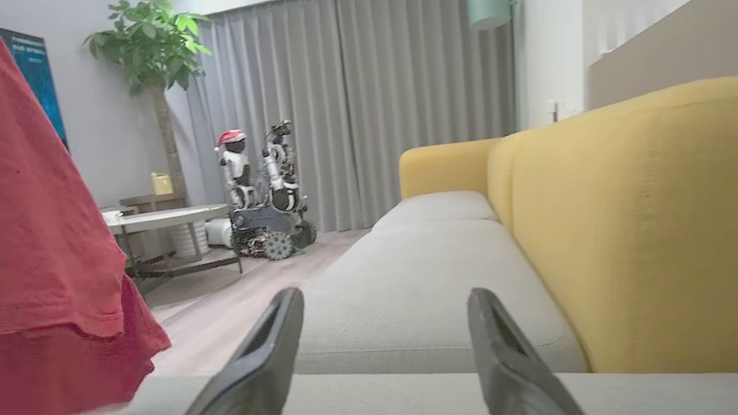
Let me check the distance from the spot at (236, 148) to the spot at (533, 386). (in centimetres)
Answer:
Around 397.6 centimetres
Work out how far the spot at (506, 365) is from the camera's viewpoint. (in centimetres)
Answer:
Around 7.8 centimetres
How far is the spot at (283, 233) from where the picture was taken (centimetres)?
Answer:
Around 307.7 centimetres
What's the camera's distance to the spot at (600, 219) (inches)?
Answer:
Around 22.7 inches
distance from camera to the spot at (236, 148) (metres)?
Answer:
Around 3.826 metres
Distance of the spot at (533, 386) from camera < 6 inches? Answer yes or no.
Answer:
Yes
